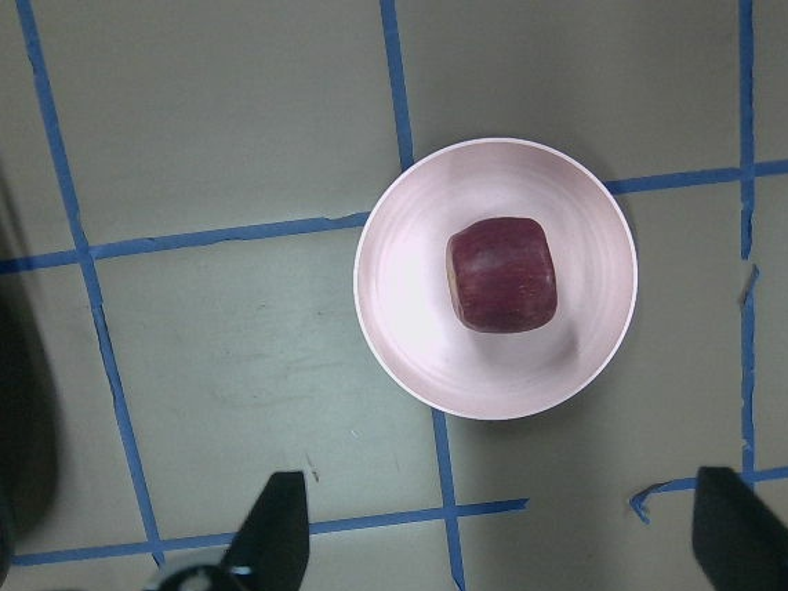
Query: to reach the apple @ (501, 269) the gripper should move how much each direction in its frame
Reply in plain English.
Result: Looks like 1.2 centimeters to the right, 2.7 centimeters up and 23.1 centimeters forward.
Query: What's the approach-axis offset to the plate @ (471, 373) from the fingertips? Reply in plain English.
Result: Approx. 30.7 centimeters.
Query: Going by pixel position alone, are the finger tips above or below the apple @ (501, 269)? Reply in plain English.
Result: In the 2D image, the finger tips are below the apple @ (501, 269).
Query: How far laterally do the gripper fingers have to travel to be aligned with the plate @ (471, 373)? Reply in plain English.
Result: Should be 0.5 centimeters to the left.
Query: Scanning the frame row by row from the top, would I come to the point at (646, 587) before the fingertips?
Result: No.
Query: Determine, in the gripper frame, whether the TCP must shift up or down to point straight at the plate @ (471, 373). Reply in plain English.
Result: To aim directly at the plate @ (471, 373), the end effector must shift, in its own frame, down.
